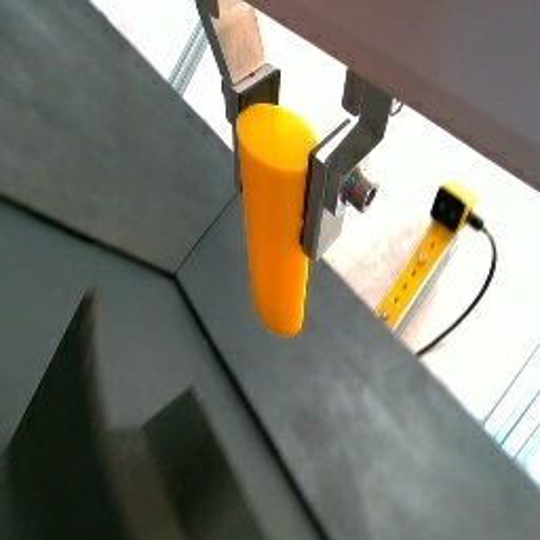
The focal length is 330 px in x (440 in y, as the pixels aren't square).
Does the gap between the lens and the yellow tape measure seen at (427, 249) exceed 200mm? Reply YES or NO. YES
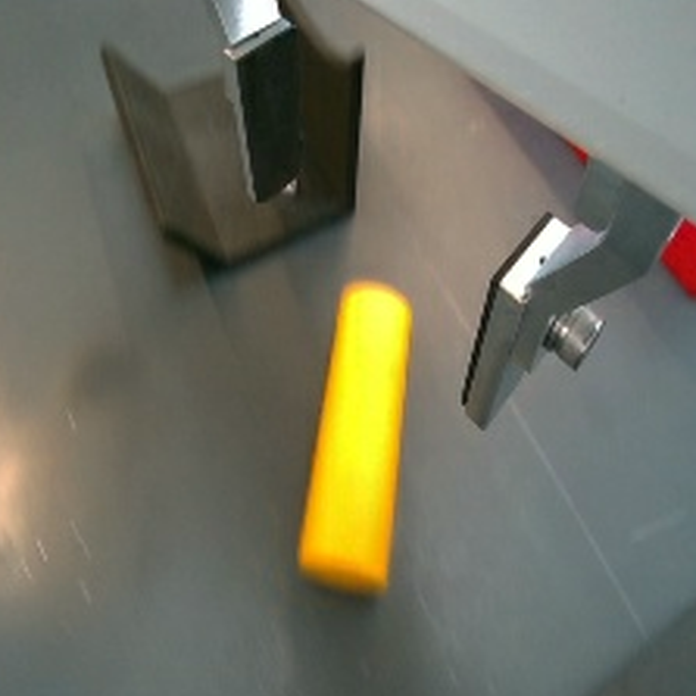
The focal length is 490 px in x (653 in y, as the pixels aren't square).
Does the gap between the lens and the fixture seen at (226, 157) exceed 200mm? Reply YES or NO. YES
